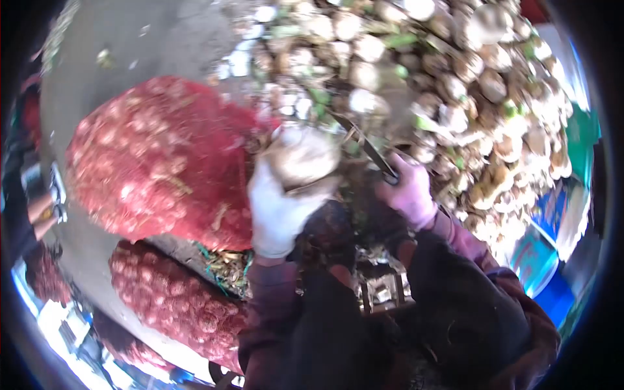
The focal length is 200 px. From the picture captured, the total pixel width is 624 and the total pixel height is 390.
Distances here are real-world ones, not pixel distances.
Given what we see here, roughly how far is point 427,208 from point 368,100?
191 mm

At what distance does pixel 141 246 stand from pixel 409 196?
2.545 feet

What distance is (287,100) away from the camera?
35.0 cm

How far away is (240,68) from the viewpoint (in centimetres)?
34.6

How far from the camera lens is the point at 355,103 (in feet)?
0.941

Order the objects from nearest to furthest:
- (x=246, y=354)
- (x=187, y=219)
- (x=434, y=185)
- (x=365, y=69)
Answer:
(x=246, y=354), (x=365, y=69), (x=434, y=185), (x=187, y=219)

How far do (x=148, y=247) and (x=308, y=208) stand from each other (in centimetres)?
65.9

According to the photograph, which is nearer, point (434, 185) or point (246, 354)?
point (246, 354)

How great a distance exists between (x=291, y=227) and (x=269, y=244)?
0.032 meters

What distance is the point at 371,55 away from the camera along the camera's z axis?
0.855 feet

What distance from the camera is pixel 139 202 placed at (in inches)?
13.29

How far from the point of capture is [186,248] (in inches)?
21.74

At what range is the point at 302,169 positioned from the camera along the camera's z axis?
0.599ft

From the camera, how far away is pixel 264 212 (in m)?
0.201

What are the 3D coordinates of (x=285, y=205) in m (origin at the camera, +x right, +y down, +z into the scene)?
(-0.018, 0.016, 0.194)

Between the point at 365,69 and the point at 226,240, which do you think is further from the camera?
the point at 226,240

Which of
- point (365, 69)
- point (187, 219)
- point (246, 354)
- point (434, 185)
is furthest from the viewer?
point (187, 219)

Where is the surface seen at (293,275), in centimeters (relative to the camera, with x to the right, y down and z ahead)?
(-1.4, 11.4, 24.4)

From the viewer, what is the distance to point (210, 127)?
1.311ft

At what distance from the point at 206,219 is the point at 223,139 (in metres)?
0.206

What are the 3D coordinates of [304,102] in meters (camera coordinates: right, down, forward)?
(0.001, -0.170, 0.370)

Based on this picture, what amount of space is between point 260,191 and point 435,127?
0.250m

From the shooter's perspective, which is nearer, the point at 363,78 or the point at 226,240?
the point at 363,78
